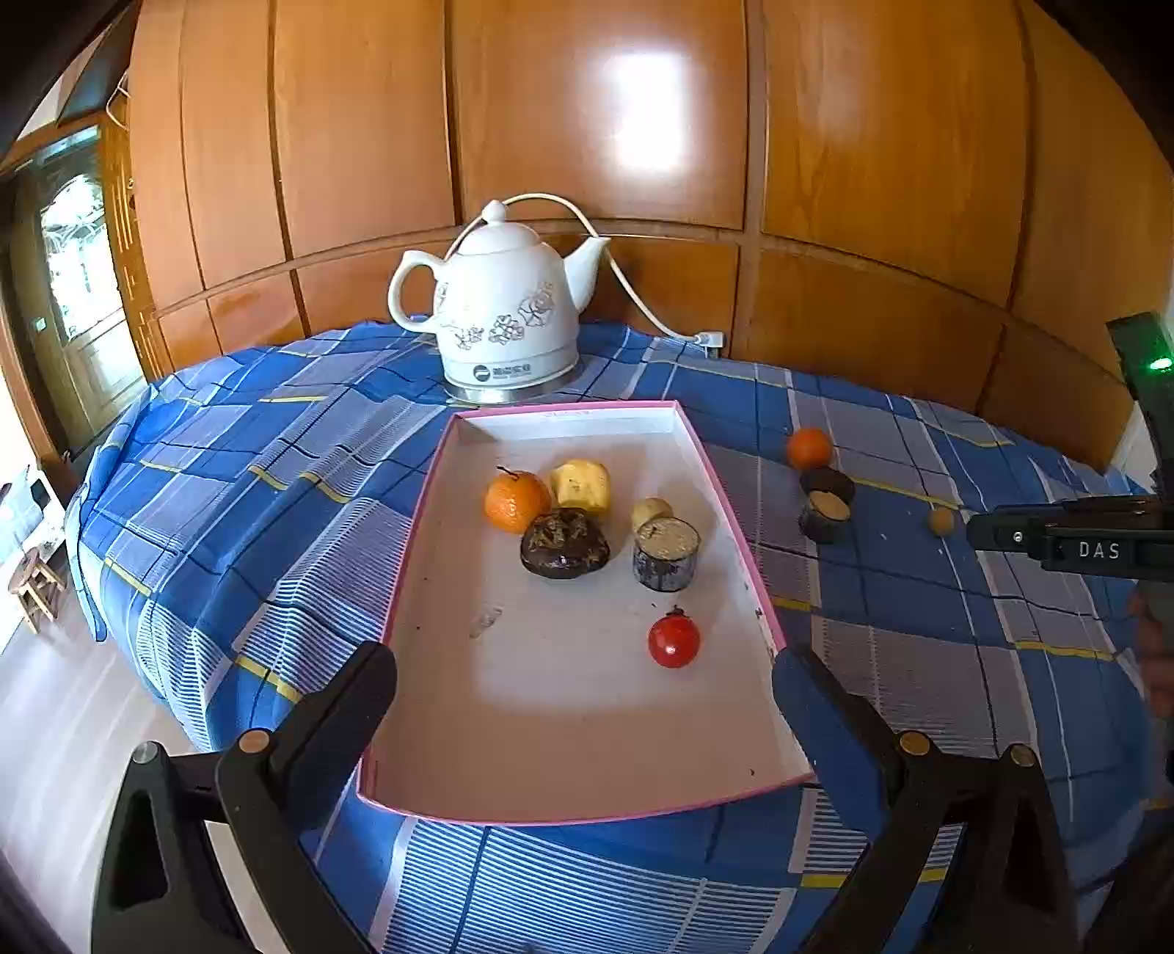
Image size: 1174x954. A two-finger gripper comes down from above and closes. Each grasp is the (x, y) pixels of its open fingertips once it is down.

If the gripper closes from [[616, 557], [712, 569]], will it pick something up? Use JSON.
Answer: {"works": true}

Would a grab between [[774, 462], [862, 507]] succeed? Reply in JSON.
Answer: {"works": true}

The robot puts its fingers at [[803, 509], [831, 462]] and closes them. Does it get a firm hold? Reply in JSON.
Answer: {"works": false, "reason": "finger_hits_object"}

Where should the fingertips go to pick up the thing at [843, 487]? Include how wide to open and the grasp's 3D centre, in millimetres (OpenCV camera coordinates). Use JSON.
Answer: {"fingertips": [[787, 488], [860, 499]], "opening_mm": 66, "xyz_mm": [189, -14, 317]}

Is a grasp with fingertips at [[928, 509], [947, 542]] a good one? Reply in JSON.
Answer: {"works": true}

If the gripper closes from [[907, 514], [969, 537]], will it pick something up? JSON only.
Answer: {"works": true}

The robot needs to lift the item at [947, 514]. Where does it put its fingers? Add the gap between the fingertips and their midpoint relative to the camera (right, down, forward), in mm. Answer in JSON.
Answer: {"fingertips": [[916, 525], [959, 526]], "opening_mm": 56, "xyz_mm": [297, 12, 290]}

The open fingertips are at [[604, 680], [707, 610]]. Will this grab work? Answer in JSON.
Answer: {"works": true}

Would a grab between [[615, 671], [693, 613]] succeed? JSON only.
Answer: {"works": true}

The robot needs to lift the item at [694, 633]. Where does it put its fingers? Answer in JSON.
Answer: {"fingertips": [[626, 641], [713, 666]]}

